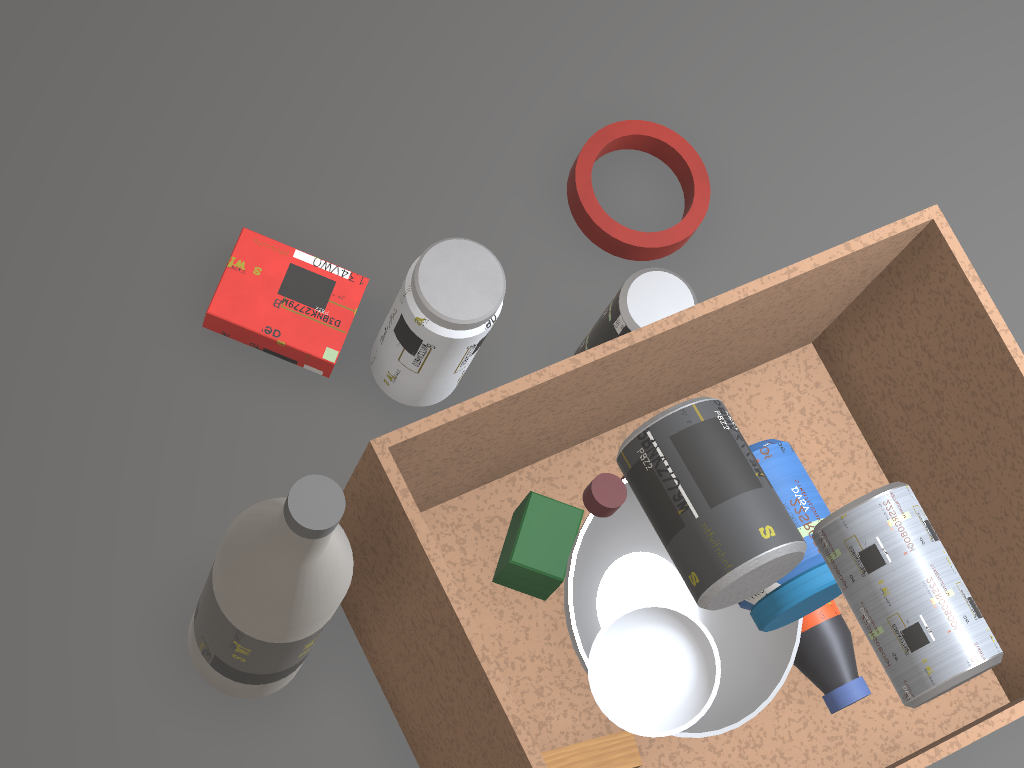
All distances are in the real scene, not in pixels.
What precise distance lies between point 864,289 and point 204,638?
1.632 feet

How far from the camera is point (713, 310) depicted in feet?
4.388

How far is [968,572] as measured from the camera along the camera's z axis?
151.7cm

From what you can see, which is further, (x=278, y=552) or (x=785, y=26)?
(x=785, y=26)

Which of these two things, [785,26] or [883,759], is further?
[785,26]

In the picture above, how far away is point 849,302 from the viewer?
1519 millimetres

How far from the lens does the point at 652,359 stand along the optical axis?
1.383 metres

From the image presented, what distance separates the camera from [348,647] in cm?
144.3

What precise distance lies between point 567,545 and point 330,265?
0.817 feet

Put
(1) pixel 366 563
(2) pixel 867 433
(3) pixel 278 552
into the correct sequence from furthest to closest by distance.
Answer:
(2) pixel 867 433 → (1) pixel 366 563 → (3) pixel 278 552

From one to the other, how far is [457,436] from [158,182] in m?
0.336

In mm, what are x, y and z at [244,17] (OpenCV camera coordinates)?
(-189, -259, 1582)

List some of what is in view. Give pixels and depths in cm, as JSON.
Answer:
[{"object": "box", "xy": [285, 302], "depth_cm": 148.5}, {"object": "jar", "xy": [438, 321], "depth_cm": 137.5}]

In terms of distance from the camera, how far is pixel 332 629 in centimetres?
144.4

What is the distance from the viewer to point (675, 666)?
1.392m

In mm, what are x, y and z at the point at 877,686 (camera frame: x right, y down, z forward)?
(247, 205, 1514)

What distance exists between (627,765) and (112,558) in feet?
1.167

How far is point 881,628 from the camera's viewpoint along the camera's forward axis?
51.74 inches
